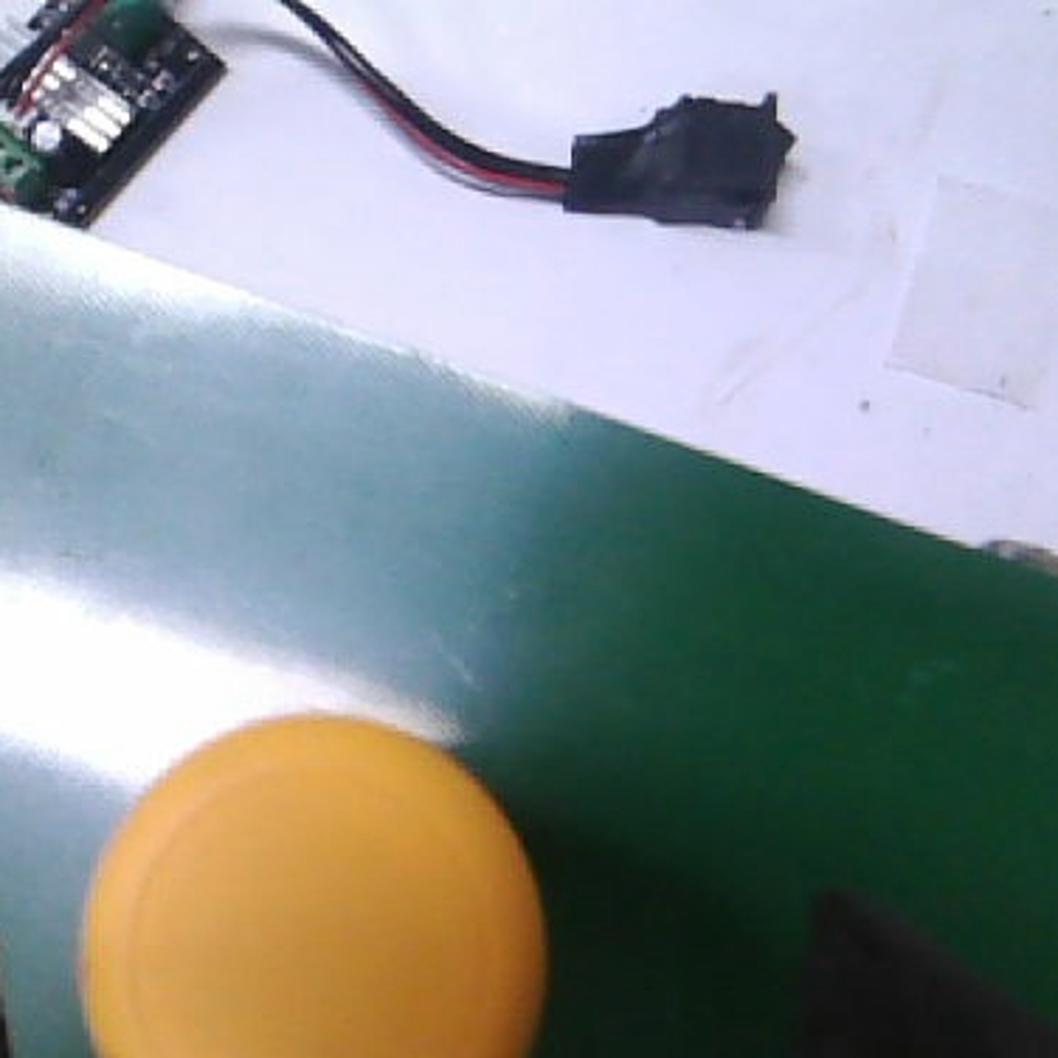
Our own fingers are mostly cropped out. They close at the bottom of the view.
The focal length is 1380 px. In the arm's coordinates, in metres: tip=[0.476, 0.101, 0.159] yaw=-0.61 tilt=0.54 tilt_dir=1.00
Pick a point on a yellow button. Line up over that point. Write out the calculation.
Yellow button: at (313, 972)
Where the gripper would land: (423, 1021)
Error right in the image ≈ -0.009 m
Error up in the image ≈ 0.004 m
Image right, in the arm's axes = (cos(yaw), sin(yaw)) = (cos(-0.61), sin(-0.61)) = (0.820, -0.573)
Image up, in the arm's axes = (-sin(yaw), cos(yaw)) = (0.573, 0.820)
Move = error right · image right + error up · image up = -0.009 · (0.820, -0.573) + 0.004 · (0.573, 0.820) = (-0.005, 0.008) m
Goal = tip + move = (0.476, 0.101) + (-0.005, 0.008) = (0.471, 0.109) m
Length of the move = √((-0.005)² + 0.008²) = 0.009 m
Lined up before the move (within 0.02 m)? 0.009 < 0.02, so yes
